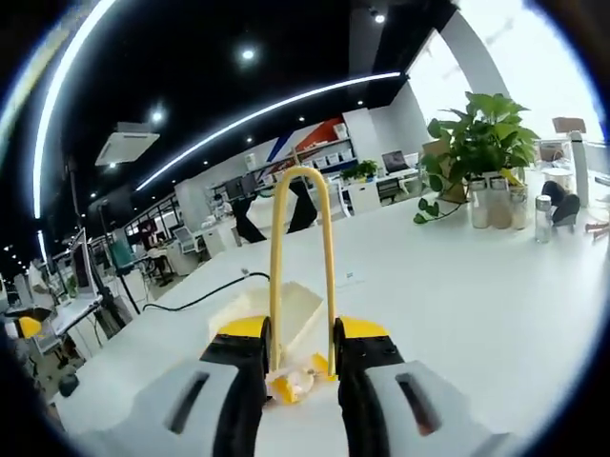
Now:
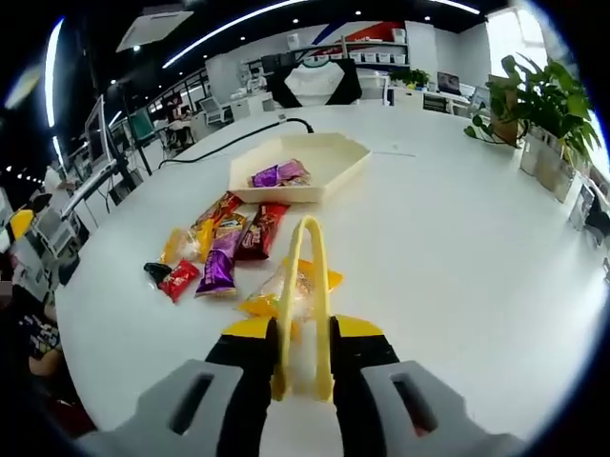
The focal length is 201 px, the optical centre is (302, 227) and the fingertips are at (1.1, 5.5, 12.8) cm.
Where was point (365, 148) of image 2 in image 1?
[319, 296]
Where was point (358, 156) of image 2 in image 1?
[315, 306]
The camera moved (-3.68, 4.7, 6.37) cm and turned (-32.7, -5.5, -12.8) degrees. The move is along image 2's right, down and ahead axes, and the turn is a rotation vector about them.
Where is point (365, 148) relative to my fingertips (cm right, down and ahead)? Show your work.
Match in image 1: (319, 296)
Lens distortion: too large to triangulate
Estimated depth: about 26.2 cm
Right of the camera: about 9.1 cm
Down from the camera: about -11.3 cm
From the fingertips = (right, down, depth) - fingertips = (9.1, -11.3, 26.2) - (1.1, 5.5, 12.8) = (8.0, -16.8, 13.4) cm
Is that point where the fingertips would close? no
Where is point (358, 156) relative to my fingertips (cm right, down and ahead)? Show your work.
Match in image 1: (315, 306)
Lens distortion: too large to triangulate
Estimated depth: about 26.7 cm
Right of the camera: about 8.1 cm
Down from the camera: about -10.1 cm
From the fingertips = (right, down, depth) - fingertips = (8.1, -10.1, 26.7) - (1.1, 5.5, 12.8) = (7.0, -15.6, 13.9) cm
Is that point where the fingertips would close? no
